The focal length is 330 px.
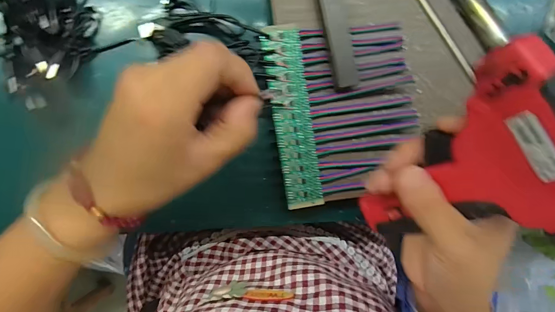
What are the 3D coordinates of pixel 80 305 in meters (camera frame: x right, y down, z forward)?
(-0.519, 0.395, 0.867)

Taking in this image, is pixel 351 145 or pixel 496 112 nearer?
pixel 496 112

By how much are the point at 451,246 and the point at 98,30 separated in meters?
0.347

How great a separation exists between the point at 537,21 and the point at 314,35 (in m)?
0.259

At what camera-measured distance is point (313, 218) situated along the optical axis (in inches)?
13.31

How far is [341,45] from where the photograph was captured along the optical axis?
0.289 m

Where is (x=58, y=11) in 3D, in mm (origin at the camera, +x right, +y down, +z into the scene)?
(-192, -127, 291)

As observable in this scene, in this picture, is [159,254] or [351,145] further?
[159,254]

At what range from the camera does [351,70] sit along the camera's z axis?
290mm

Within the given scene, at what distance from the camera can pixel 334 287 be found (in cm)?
26.8

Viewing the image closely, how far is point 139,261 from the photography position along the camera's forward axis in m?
0.401

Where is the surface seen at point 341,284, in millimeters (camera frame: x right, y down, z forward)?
(53, 107, 275)

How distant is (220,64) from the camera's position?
0.165 metres

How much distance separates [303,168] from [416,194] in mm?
121

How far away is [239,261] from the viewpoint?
1.063ft

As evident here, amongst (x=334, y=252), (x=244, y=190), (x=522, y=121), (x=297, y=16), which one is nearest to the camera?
(x=522, y=121)

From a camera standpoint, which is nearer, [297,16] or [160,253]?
[297,16]

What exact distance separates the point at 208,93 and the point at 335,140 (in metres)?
0.167

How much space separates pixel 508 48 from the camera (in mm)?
157

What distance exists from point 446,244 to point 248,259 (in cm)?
18.9

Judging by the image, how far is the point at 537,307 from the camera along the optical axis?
999 millimetres

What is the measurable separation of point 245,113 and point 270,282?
17.1 cm

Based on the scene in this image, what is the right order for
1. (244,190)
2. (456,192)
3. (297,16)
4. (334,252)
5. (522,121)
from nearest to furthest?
(522,121), (456,192), (297,16), (244,190), (334,252)
